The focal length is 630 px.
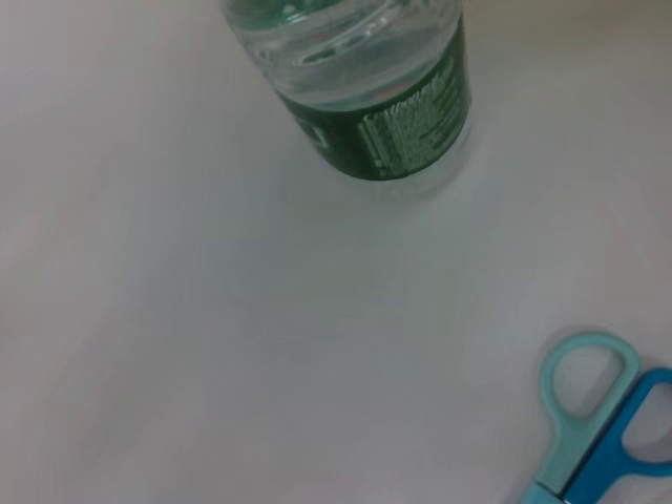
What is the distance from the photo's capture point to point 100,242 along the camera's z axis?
0.897 ft

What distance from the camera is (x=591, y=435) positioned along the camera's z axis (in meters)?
0.21

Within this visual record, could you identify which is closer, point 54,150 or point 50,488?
point 50,488

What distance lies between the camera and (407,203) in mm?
244

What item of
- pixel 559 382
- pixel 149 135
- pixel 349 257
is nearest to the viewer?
pixel 559 382

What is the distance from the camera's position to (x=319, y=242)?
0.817 ft

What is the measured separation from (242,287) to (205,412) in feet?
0.16

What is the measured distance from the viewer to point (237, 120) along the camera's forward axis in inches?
10.72

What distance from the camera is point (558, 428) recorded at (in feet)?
0.69

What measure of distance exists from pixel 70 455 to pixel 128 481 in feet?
0.09

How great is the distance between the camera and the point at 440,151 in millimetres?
211

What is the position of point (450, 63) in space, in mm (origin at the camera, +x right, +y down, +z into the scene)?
(30, -52, 175)

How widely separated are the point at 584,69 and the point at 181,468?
212 mm

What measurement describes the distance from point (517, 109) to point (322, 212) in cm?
8.4

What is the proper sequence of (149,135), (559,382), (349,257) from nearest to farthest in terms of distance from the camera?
(559,382)
(349,257)
(149,135)

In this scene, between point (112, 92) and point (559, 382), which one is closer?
point (559, 382)

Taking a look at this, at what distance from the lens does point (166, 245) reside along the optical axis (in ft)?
0.87

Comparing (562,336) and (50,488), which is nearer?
(562,336)

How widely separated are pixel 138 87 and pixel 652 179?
0.22m

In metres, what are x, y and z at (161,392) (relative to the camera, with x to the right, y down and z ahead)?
(-0.071, 0.054, 0.249)

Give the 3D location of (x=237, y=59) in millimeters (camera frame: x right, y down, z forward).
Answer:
(-46, -85, 280)

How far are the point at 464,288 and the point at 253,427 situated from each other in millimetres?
93

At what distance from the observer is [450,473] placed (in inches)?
8.50
